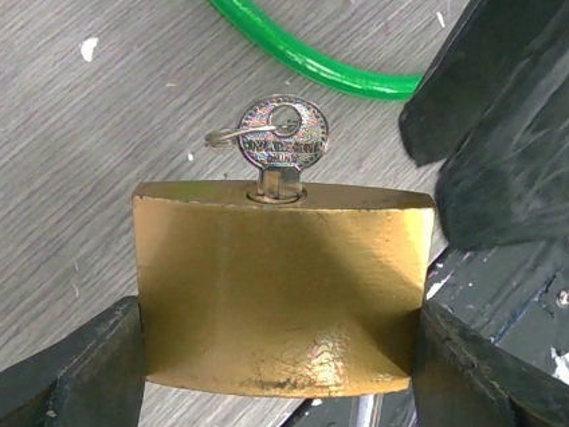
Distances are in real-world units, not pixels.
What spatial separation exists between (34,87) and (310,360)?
0.605 feet

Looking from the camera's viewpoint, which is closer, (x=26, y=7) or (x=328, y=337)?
(x=328, y=337)

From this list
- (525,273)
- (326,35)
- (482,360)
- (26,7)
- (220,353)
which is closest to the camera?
(482,360)

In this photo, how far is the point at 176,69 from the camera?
0.265 metres

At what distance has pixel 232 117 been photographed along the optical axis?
10.83 inches

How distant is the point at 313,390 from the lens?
12.2 cm

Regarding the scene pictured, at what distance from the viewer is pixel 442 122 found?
0.137 metres

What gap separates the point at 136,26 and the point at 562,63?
0.703ft

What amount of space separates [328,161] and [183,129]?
0.074 metres

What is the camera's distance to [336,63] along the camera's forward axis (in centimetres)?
28.4

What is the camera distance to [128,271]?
0.257 metres

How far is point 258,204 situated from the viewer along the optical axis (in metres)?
0.122

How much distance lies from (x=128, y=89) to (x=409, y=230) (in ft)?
0.567

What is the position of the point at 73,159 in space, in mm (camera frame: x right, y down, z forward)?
(-90, -23, 249)

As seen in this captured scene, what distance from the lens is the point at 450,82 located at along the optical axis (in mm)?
133

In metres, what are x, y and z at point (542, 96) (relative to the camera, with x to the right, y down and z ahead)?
(0.037, -0.017, 0.084)

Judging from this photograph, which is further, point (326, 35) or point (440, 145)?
point (326, 35)

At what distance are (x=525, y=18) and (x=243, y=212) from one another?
74 mm

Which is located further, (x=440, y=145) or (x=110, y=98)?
(x=110, y=98)

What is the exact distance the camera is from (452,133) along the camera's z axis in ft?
0.452

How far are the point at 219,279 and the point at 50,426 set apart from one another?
47 mm

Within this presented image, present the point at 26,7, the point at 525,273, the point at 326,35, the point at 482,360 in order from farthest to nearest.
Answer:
the point at 525,273 → the point at 326,35 → the point at 26,7 → the point at 482,360

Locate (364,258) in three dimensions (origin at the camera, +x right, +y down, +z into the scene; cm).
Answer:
(1.7, 1.0, 12.3)
